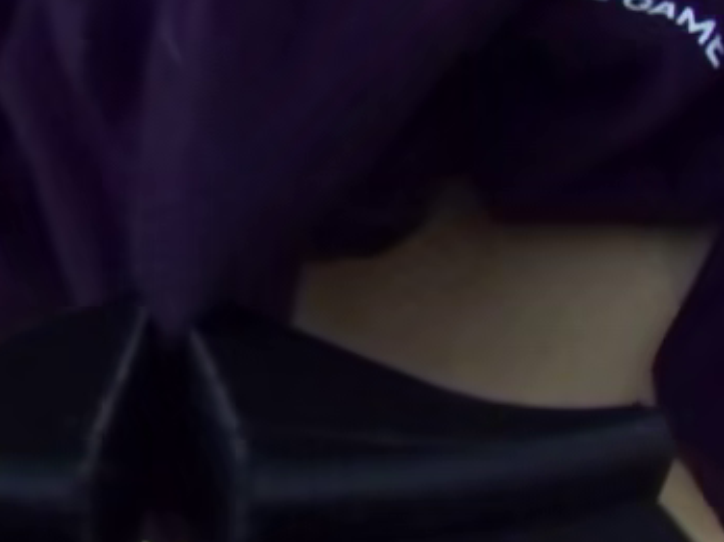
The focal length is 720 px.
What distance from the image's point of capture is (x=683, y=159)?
15.6cm

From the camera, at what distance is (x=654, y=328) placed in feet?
0.55

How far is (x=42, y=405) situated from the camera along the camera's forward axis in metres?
0.05

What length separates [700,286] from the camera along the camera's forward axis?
0.522ft

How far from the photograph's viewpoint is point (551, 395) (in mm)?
171

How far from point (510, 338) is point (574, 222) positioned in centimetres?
3.2

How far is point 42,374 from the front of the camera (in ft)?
0.19

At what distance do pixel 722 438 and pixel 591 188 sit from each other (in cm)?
6.7

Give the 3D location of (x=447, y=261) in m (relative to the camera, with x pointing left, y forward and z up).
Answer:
(-0.022, 0.186, 0.002)

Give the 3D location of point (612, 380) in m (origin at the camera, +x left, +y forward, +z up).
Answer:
(-0.062, 0.167, -0.028)

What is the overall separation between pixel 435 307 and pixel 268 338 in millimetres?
112

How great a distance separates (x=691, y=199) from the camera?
0.16 m

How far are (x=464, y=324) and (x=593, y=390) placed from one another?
1.48 inches

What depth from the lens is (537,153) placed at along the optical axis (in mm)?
164

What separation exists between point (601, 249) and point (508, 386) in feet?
0.13

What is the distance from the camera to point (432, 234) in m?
0.19

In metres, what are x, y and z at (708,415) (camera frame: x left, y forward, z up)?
(-0.078, 0.145, -0.035)
